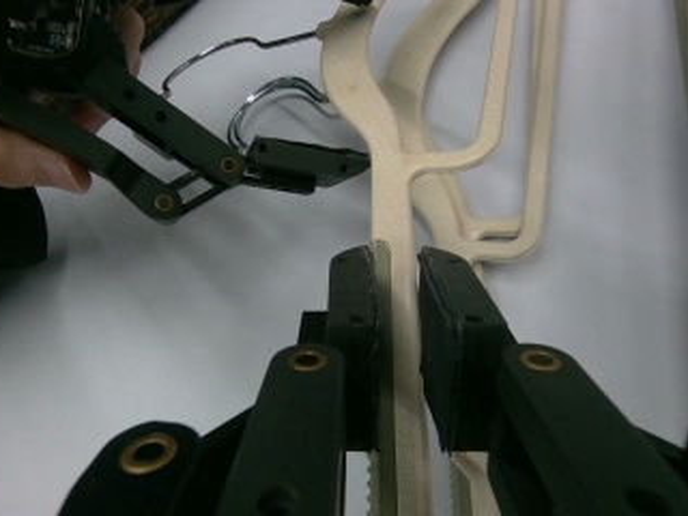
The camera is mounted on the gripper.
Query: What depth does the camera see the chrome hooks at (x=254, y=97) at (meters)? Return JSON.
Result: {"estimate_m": 0.252}
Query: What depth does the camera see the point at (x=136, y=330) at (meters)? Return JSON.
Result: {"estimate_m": 0.215}
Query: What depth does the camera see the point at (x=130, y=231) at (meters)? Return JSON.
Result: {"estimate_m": 0.246}
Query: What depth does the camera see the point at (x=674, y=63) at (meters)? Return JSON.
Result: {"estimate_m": 0.170}
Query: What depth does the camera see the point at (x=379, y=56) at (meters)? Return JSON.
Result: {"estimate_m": 0.230}
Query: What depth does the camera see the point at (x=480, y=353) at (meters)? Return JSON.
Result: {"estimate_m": 0.072}
